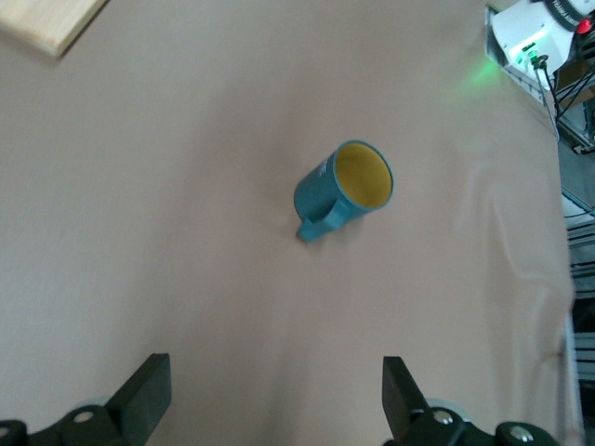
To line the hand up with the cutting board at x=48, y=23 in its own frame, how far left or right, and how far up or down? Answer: It's 23.6 cm left and 24.4 cm up in the gripper's frame.
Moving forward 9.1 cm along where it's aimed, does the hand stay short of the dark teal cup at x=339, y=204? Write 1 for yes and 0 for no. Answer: 1
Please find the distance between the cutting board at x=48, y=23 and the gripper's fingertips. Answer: Around 39.8 cm, I'd say.
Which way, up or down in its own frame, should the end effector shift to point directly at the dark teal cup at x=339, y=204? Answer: It's up.
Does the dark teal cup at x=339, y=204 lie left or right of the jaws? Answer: Easy: right.
